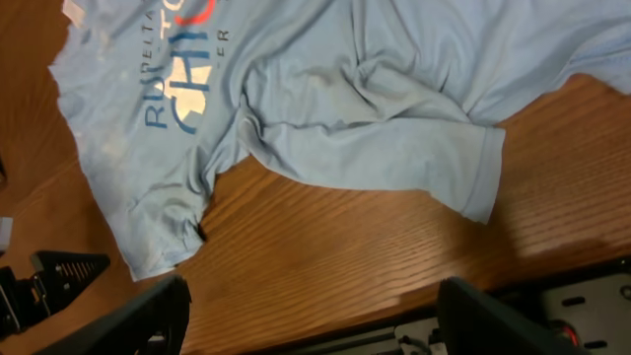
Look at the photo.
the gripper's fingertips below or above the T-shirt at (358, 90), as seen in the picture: below
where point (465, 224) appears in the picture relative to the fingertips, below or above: above
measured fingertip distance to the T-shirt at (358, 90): 9.6 in
